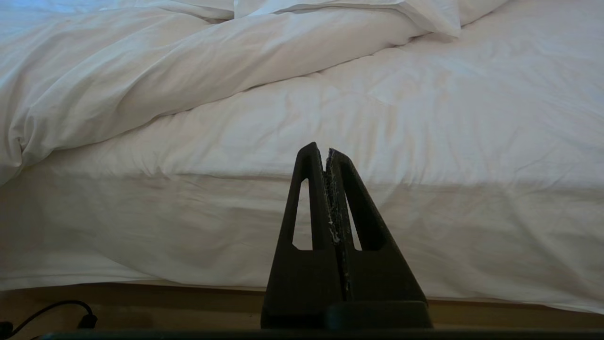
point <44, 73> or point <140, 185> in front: Point <44, 73>.
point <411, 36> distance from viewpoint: 0.56m.
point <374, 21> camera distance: 0.50m.
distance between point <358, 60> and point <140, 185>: 0.38m.
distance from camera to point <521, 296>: 0.44m.
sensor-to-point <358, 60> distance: 0.50m.
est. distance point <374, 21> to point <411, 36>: 0.10m.
